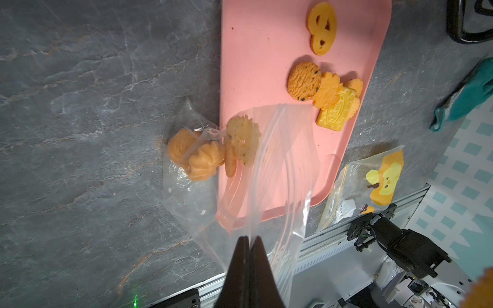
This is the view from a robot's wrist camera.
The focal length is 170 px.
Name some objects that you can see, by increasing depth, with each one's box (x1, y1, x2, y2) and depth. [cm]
- yellow wrapped snack: [188, 141, 225, 181], 15.8 cm
- yellow wrapped snack: [167, 128, 201, 163], 16.9 cm
- pink tray: [220, 0, 392, 205], 17.7 cm
- pretzel shaped cookie: [307, 2, 337, 56], 18.6 cm
- round brown cookie: [287, 62, 322, 101], 20.2 cm
- yellow wrapped snack: [316, 86, 356, 131], 24.1 cm

